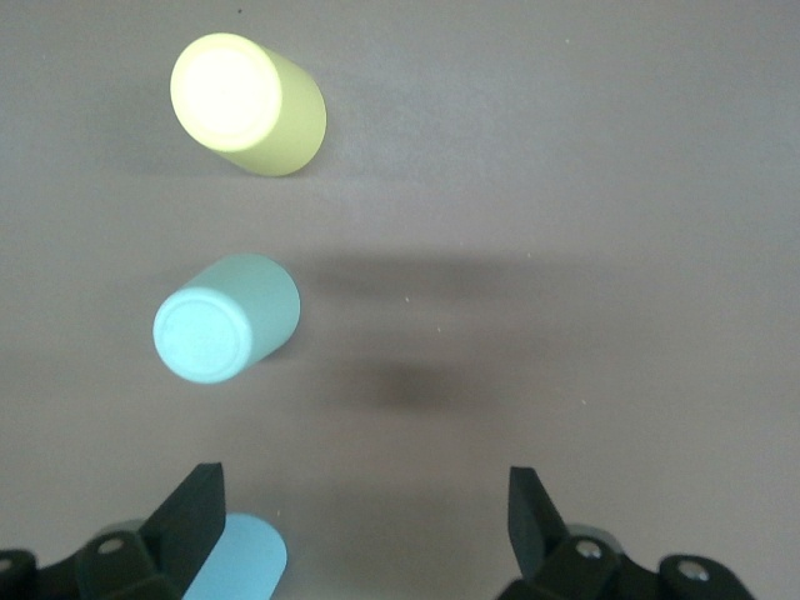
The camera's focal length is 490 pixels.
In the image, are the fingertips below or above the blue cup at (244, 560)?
Above
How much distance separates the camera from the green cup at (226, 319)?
265 mm
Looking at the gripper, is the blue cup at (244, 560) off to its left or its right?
Left
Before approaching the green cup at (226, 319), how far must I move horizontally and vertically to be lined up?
85 mm left, 38 mm up
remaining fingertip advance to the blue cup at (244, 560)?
174 mm
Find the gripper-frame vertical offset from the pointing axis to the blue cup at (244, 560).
152 mm down
